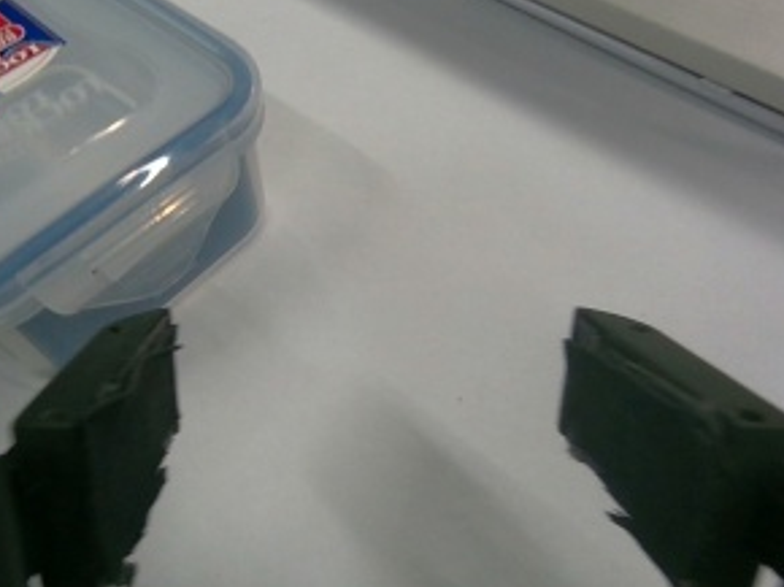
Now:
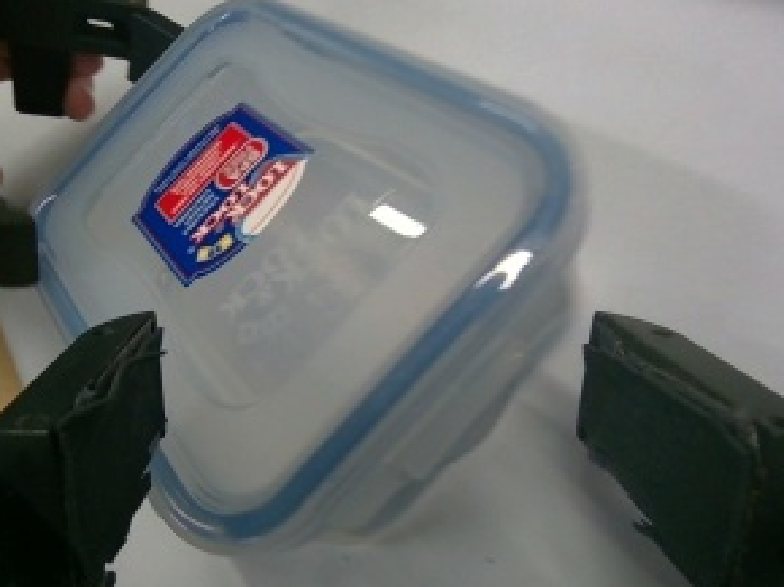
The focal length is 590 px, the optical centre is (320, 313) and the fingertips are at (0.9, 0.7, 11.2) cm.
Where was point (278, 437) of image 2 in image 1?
out of view
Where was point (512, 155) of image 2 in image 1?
[214, 72]
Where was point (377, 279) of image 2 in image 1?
[100, 133]
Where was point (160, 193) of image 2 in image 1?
out of view
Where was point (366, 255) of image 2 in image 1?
[95, 116]
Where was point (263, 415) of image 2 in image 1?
out of view
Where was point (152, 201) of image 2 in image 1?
out of view
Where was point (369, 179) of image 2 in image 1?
[106, 69]
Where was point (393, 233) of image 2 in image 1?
[119, 105]
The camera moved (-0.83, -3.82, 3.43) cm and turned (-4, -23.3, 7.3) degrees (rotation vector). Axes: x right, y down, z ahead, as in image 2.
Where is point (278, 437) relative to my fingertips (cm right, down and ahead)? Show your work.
Match in image 1: out of view, so can't triangulate
Depth ≈ 9.2 cm
Right of the camera = (x − centre x) × depth ÷ focal length = (278 − 320) × 9.2 ÷ 590 = -0.7 cm
Down from the camera = (y − centre y) × depth ÷ focal length = (437 − 313) × 9.2 ÷ 590 = 1.9 cm
Offset = (right, down, depth) − fingertips = (-0.7, 1.9, 9.2) − (0.9, 0.7, 11.2) = (-1.6, 1.2, -2.0) cm
Between the fingers? yes
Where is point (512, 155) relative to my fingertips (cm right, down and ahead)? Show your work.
Match in image 1: (214, 72)
Lens distortion: small
Without the rotation = (214, 72) rotated by (4, 23.3, -7.3) degrees = (423, 23)
Shift in y = 23 − 155 = -132 px
Pixels from centre = 23 − 313 = -290 px
Depth = (focal length × move down − pixels from centre × move ahead) ÷ shift = (590 × (-3.82) − (-290) × 3.43) ÷ (-132) = (-2253.8 − (-994.7)) ÷ (-132) = -1259.1 ÷ (-132) = 9.5 cm
Right of the camera = (x − centre x) × depth ÷ focal length = (512 − 320) × 9.5 ÷ 590 = 3.1 cm
Down from the camera = (y − centre y) × depth ÷ focal length = (155 − 313) × 9.5 ÷ 590 = -2.5 cm
Offset = (right, down, depth) − fingertips = (3.1, -2.5, 9.5) − (0.9, 0.7, 11.2) = (2.2, -3.2, -1.7) cm
Between the fingers? no
